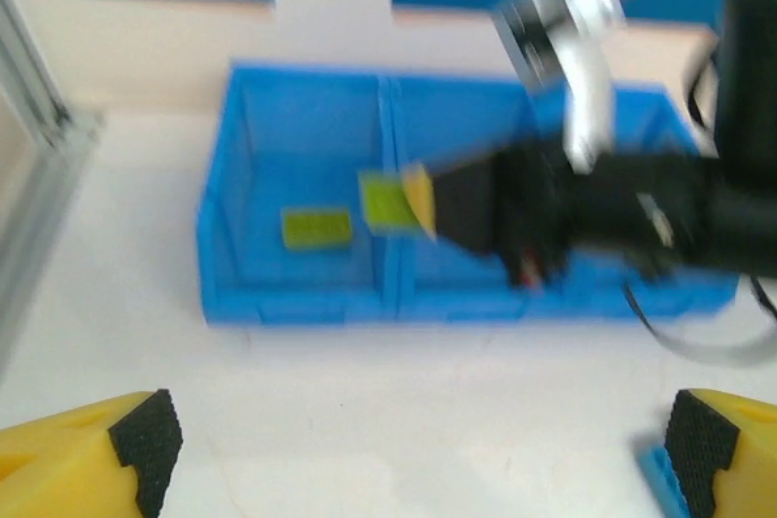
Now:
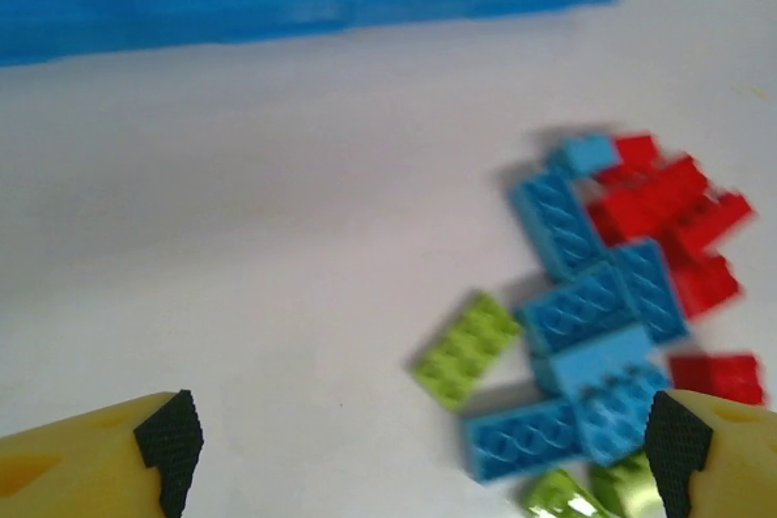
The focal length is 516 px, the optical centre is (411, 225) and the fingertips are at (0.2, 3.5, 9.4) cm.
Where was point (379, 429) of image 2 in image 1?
out of view
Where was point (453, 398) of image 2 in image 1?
out of view
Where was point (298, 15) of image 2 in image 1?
[493, 310]
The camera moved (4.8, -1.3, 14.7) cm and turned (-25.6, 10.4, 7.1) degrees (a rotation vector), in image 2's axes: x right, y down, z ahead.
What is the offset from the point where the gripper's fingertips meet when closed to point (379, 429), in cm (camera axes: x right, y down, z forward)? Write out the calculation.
Same point in image 1: out of view, so can't triangulate
Depth by eye ≈ 27.5 cm
Right of the camera = (x - centre x) × depth / focal length = (379 - 411) × 27.5 / 516 = -1.7 cm
Down from the camera = (y - centre y) × depth / focal length = (429 - 225) × 27.5 / 516 = 10.9 cm
Offset = (right, down, depth) - fingertips = (-1.7, 10.9, 27.5) - (0.2, 3.5, 9.4) = (-1.9, 7.4, 18.1) cm
Would the fingertips close on that exact spot? no
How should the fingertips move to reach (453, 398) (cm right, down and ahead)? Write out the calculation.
Same point in image 1: out of view, so can't triangulate
Depth by eye ≈ 27.8 cm
Right of the camera = (x - centre x) × depth / focal length = (453 - 411) × 27.8 / 516 = 2.3 cm
Down from the camera = (y - centre y) × depth / focal length = (398 - 225) × 27.8 / 516 = 9.3 cm
Offset = (right, down, depth) - fingertips = (2.3, 9.3, 27.8) - (0.2, 3.5, 9.4) = (2.1, 5.8, 18.4) cm
Would the fingertips close on that exact spot? no
